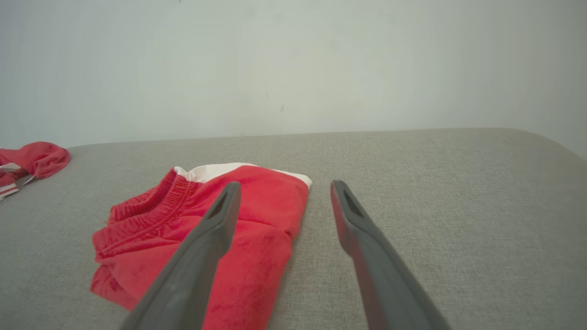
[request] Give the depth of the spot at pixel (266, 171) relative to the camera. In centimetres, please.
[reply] 24.3 cm, roughly.
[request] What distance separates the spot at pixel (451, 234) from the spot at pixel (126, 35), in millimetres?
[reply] Around 722 mm, point to point.
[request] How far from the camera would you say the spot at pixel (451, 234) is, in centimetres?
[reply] About 20.2 cm.
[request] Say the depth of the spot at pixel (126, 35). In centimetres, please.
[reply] It's about 50.0 cm away.
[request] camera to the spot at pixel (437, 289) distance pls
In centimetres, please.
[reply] The spot at pixel (437, 289) sits about 16.7 cm away.
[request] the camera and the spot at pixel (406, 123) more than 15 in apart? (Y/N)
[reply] Y
